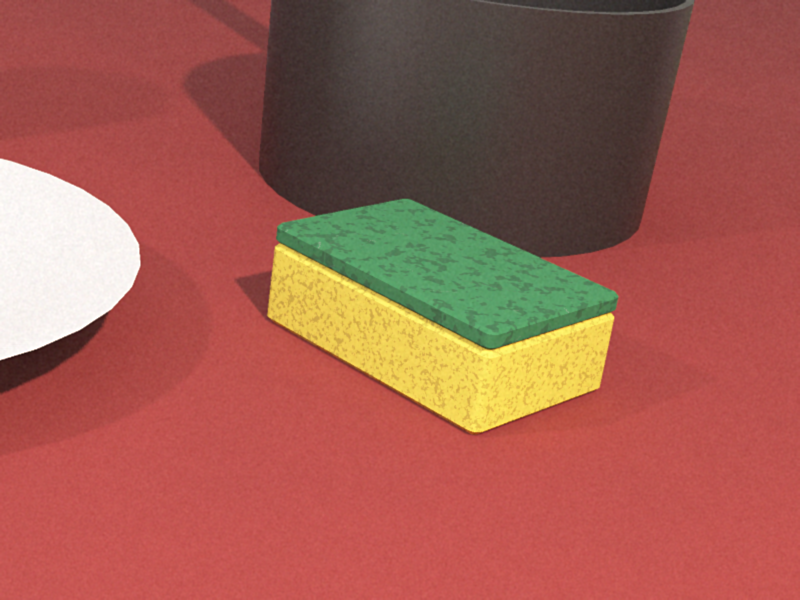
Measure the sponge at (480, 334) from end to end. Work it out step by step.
Physical span ~ 10.9 cm
Endpoints: (279, 244), (598, 387)
Apparent span = sqrt((598 - 279)**2 + (387 - 244)**2) = 350 px
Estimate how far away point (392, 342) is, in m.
0.429
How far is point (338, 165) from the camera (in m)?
0.553
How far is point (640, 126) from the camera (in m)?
0.562
